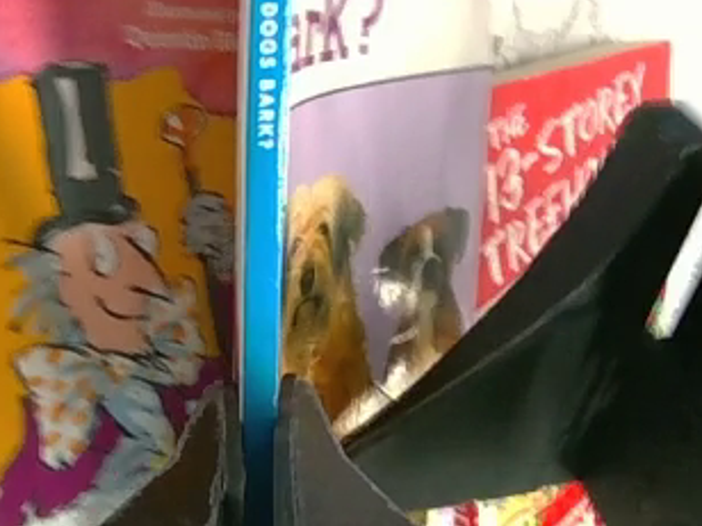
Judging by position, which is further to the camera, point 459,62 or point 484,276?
point 484,276

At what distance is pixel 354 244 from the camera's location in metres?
0.21

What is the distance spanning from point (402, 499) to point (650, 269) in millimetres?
76

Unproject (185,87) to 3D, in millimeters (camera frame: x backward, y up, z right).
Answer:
(-175, 35, -33)

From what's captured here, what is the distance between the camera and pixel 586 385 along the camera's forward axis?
20.5cm

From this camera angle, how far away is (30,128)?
154 mm

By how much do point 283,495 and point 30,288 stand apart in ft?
0.27

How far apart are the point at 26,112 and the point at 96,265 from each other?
0.102 feet

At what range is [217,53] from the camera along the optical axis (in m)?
0.18

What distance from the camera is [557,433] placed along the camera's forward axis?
21.3 centimetres

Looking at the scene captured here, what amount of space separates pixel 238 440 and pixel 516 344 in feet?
0.30

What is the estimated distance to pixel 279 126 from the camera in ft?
0.36

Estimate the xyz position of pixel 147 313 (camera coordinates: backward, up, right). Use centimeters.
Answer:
(-17.6, -1.0, -4.1)

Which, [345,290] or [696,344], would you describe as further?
[345,290]

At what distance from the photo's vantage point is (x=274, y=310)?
11.6 cm

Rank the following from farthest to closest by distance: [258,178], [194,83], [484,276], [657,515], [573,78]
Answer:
[573,78], [484,276], [657,515], [194,83], [258,178]

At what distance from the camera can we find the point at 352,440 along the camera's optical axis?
201mm

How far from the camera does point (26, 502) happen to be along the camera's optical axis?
0.16m

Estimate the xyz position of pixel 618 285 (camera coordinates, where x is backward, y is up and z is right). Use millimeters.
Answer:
(-187, -5, 54)

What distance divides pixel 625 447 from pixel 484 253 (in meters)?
0.08

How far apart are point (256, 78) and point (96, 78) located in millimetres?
67

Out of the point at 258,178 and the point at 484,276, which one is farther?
the point at 484,276

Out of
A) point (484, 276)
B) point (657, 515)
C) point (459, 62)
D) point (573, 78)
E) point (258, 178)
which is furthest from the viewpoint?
point (573, 78)
